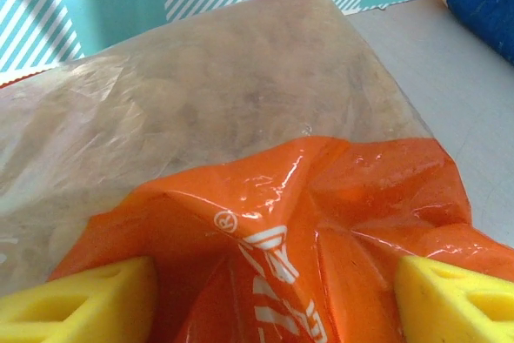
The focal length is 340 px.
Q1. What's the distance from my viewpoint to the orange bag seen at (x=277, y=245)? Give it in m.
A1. ~0.071 m

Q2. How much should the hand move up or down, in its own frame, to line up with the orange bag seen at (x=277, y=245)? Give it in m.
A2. Up by 0.023 m

